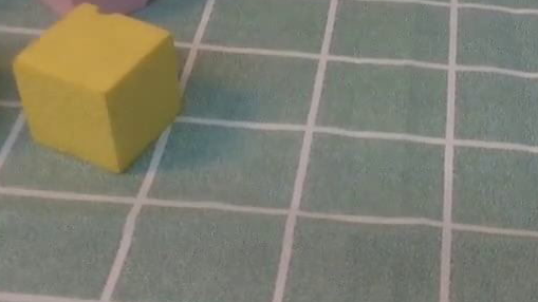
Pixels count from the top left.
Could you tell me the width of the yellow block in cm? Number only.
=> 5.4
